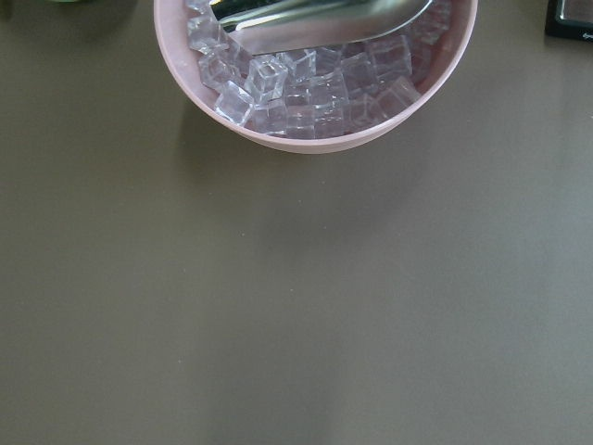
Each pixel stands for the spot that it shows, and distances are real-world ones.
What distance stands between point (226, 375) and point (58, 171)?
22.2cm

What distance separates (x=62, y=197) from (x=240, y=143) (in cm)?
15.7

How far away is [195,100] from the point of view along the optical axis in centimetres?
25.9

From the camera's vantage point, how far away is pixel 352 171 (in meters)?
0.342

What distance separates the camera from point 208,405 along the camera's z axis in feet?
1.055

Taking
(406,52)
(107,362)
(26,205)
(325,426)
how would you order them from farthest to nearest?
(26,205) > (107,362) > (325,426) > (406,52)

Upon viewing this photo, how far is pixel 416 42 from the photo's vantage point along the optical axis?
0.296m

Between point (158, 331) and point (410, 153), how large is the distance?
0.796ft

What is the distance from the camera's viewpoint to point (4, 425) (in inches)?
13.07

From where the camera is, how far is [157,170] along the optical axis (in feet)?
1.171

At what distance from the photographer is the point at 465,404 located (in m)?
0.306

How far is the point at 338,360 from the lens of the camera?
12.55 inches

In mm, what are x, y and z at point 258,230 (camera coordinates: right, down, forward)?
(-31, 7, 341)

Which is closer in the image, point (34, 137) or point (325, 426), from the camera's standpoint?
point (325, 426)

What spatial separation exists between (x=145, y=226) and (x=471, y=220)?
25.8 cm

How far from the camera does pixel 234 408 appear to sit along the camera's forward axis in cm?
32.0

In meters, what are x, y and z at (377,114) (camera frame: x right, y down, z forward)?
(0.052, -0.070, 0.281)

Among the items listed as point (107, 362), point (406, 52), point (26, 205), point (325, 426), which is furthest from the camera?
point (26, 205)

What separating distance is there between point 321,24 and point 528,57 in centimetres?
18.5

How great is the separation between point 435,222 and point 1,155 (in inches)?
14.61

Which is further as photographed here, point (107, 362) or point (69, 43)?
point (69, 43)

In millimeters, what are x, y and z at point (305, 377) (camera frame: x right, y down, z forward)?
(6, 117, 319)

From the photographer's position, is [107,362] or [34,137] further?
[34,137]
